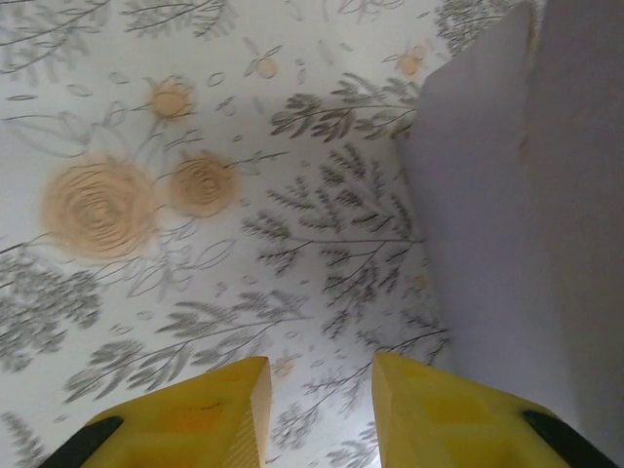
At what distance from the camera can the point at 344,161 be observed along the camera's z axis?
0.669 feet

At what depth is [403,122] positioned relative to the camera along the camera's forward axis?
221 millimetres

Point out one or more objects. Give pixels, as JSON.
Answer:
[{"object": "box panel", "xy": [526, 195]}]

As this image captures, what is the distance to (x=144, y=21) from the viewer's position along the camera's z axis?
6.16 inches

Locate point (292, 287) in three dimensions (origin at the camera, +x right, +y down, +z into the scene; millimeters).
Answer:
(-11, 27, 193)

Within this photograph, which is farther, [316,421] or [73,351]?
[316,421]

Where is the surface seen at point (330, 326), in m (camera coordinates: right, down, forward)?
(0.008, 0.049, 0.204)

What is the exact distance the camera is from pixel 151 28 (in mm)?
158

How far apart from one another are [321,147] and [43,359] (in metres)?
0.152

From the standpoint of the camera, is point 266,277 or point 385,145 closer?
point 266,277

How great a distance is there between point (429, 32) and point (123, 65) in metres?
0.173

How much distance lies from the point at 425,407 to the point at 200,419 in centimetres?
4.3

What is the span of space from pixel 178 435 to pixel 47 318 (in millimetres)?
120

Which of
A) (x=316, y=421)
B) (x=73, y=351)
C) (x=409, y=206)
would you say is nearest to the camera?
(x=73, y=351)

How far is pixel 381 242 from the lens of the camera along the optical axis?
0.218 metres

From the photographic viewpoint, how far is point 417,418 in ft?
0.206

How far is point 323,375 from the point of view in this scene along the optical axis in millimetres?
204

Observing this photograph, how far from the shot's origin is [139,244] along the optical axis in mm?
160
